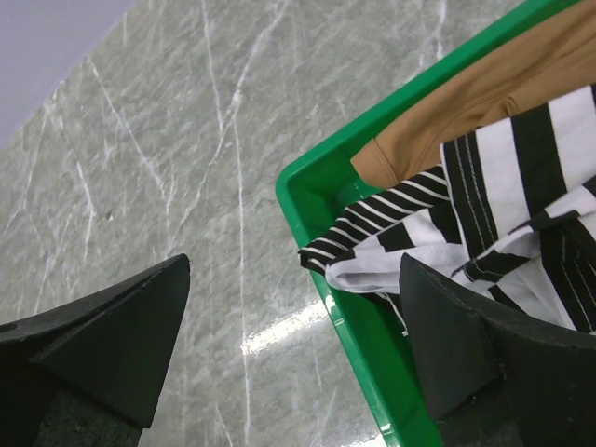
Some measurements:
If the tan cloth located at column 549, row 60 were shoved to the right across the picture, would it head toward the edge or the middle?
Answer: the edge
Scanning the photo from its right edge to its left, does the centre come before or after the tan cloth located at column 549, row 60?
Answer: after
